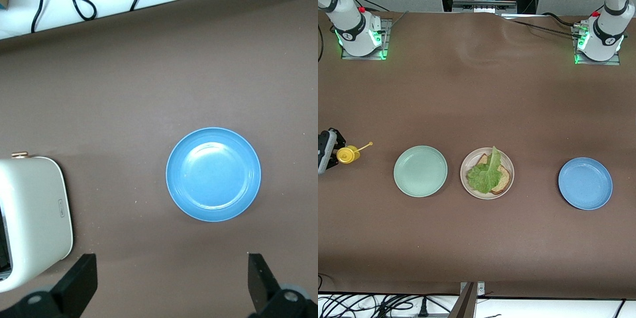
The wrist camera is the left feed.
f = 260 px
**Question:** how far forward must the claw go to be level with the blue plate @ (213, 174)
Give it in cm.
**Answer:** about 39.1 centimetres

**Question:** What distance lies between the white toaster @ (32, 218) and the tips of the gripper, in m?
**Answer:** about 0.379 metres

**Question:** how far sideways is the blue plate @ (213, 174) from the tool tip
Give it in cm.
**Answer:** 6.1 centimetres right

